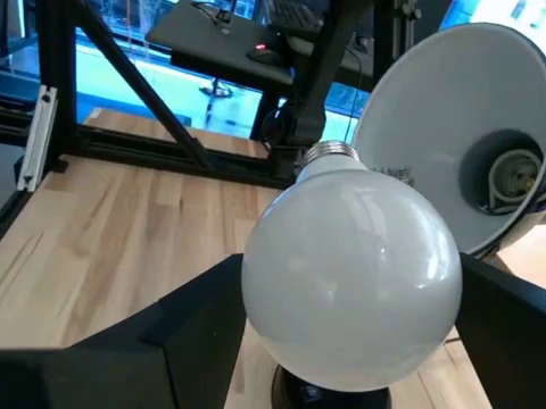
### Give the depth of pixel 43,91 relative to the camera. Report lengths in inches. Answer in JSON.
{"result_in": 22.3}

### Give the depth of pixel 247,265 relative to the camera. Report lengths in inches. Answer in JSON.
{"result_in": 3.6}

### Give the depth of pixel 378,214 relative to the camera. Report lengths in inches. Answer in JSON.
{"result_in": 3.2}

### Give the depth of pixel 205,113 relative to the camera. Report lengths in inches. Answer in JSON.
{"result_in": 111.9}

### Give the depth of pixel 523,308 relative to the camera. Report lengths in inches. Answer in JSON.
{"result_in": 2.6}

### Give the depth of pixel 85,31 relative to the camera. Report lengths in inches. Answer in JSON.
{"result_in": 21.2}

